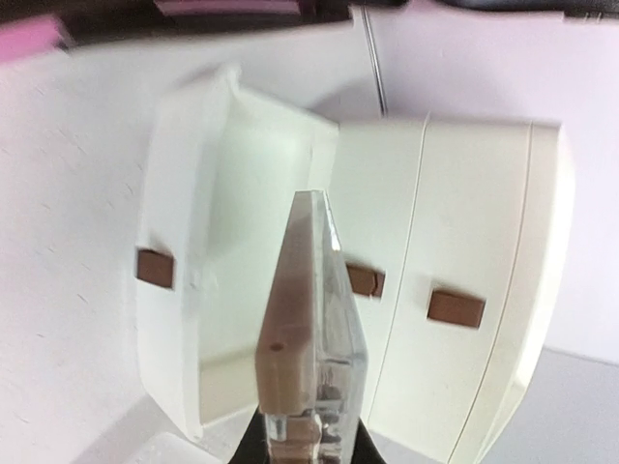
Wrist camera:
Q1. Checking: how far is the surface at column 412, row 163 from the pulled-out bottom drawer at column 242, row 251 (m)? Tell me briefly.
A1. Looks like 0.167 m.

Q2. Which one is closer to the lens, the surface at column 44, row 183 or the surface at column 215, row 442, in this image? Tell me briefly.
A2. That would be the surface at column 44, row 183.

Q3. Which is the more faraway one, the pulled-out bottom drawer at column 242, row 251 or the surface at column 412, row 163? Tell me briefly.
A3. The farther one is the pulled-out bottom drawer at column 242, row 251.

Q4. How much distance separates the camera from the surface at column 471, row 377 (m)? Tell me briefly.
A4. It's about 0.192 m away.

